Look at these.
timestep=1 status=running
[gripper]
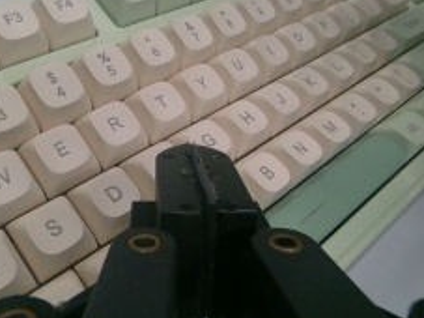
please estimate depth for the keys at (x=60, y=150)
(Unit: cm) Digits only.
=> 10.9
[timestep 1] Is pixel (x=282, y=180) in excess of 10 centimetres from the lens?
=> Yep.
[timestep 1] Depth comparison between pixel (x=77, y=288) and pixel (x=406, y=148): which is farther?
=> pixel (x=406, y=148)
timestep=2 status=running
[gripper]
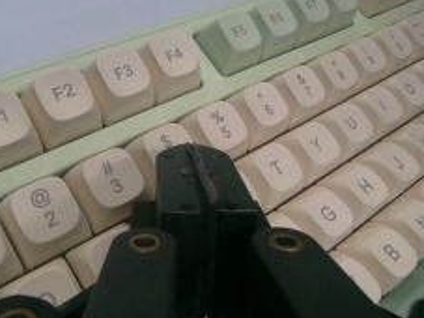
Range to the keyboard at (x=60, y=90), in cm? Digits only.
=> 10.4
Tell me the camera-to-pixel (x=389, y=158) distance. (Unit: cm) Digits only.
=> 14.6
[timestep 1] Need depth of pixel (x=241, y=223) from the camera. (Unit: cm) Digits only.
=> 7.9
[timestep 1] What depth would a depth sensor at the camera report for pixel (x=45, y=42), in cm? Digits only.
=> 12.7
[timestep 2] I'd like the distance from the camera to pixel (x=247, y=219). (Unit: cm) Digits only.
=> 7.5
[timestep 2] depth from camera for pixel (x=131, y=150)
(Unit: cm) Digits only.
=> 10.9
